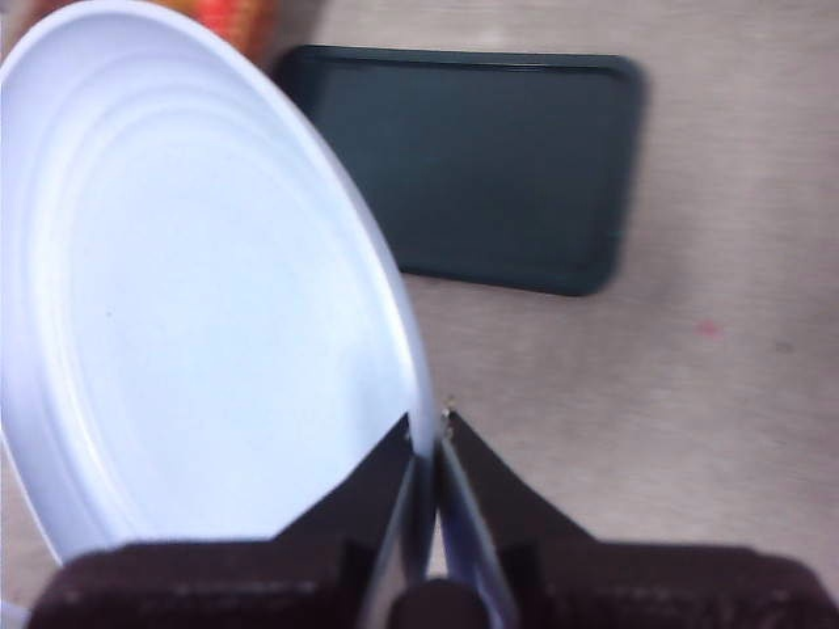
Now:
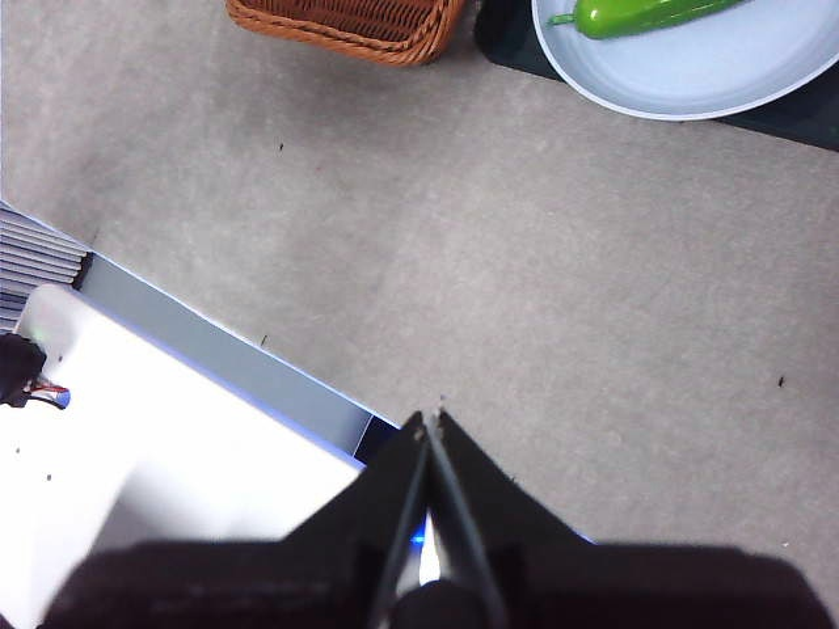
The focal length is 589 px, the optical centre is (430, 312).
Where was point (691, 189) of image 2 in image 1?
[453, 349]
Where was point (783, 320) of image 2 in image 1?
[560, 470]
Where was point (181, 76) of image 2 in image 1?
out of view
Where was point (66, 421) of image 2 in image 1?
out of view
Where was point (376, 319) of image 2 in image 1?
hidden
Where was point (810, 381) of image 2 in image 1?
[599, 532]
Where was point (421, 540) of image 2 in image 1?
moved
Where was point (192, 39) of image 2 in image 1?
out of view
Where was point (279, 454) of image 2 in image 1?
out of view
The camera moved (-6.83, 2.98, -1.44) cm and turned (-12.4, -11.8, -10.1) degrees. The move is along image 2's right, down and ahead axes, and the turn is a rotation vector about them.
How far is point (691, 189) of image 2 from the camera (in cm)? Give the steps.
Match in image 1: (453, 349)
Lens distortion: small
Without the rotation = (453, 349) rotated by (12.4, 11.8, 10.1) degrees = (582, 235)
Shift in x = 582 - 691 = -109 px
Pixels from centre = 582 - 430 = 152 px
Depth = (focal length × move right - pixels from centre × move ahead) / shift = (589 × (-6.83) - 152 × (-1.44)) / (-109) = (-4022.87 - (-218.88)) / (-109) = -3803.99 / (-109) = 34.9 cm
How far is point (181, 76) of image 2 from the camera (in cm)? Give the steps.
Match in image 1: out of view, so can't triangulate
Depth ≈ 54.4 cm
